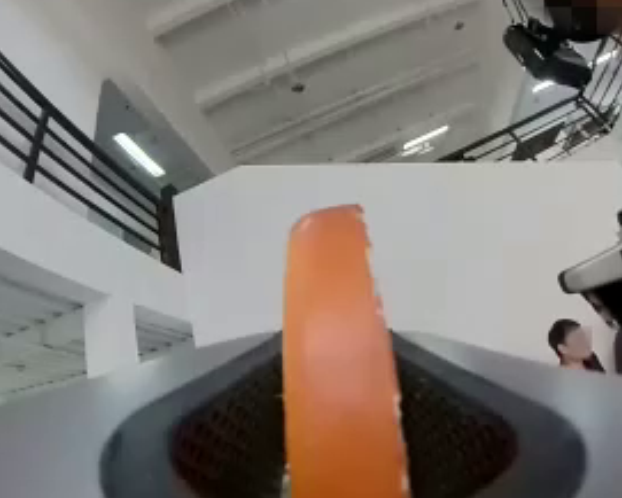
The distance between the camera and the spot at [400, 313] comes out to 2.57 meters.
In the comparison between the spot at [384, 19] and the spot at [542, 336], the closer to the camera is the spot at [542, 336].
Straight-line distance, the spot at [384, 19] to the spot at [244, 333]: 5.36 meters.
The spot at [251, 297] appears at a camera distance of 2.89 meters.
